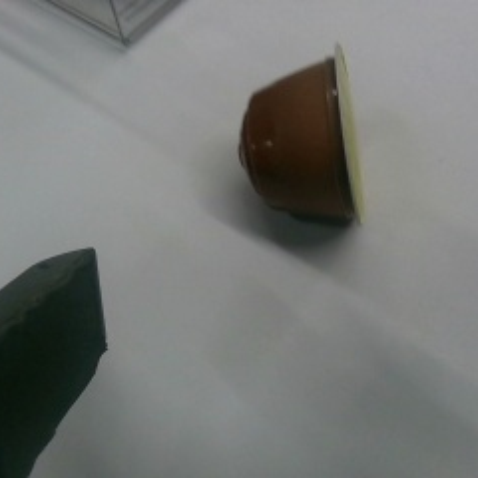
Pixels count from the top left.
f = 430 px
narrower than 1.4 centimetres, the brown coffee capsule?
no

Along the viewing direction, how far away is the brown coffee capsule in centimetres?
It's roughly 11.6 centimetres from the lens.

